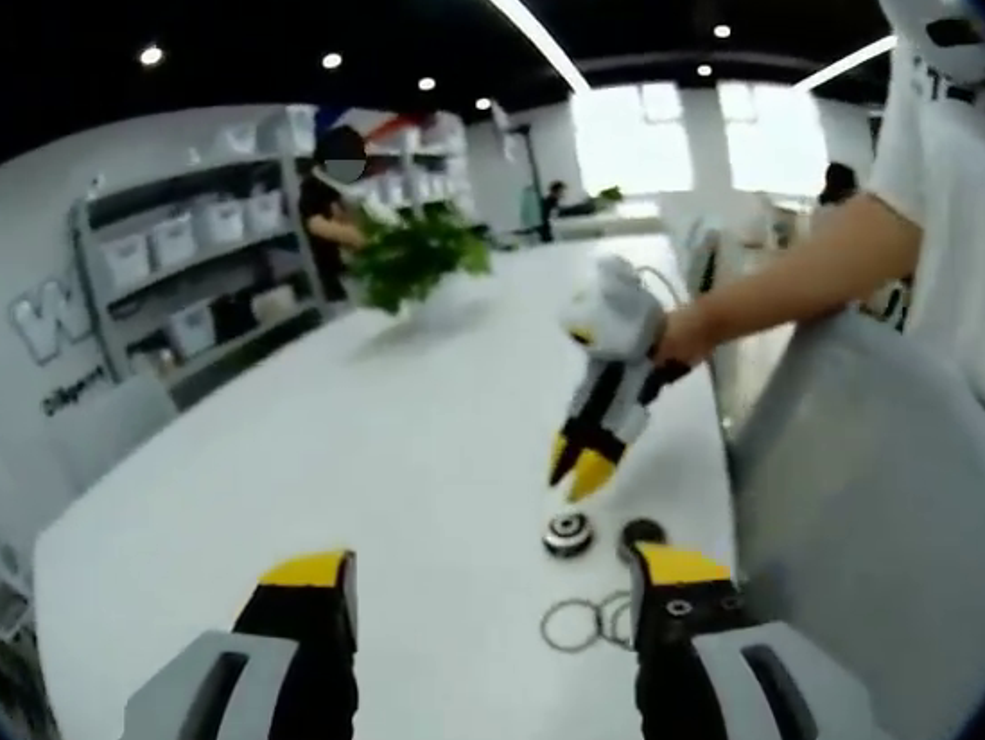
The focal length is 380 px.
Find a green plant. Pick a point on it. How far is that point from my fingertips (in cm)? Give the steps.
Where the fingertips would meet: at (494, 553), depth ≈ 11.6 cm
Green plant: at (406, 257), depth ≈ 81.2 cm
Ahead = object depth - fingertip depth = 81.2 - 11.6 = 69.6 cm
Right of the fingertips ≈ -17.6 cm
Down from the fingertips ≈ -32.0 cm
Distance = √(ahead² + right² + down²) = √(69.6² + (-17.6)² + (-32.0)²) = 78.6 cm
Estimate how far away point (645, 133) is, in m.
3.971
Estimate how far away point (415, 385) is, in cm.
66.5
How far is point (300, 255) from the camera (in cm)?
277.3
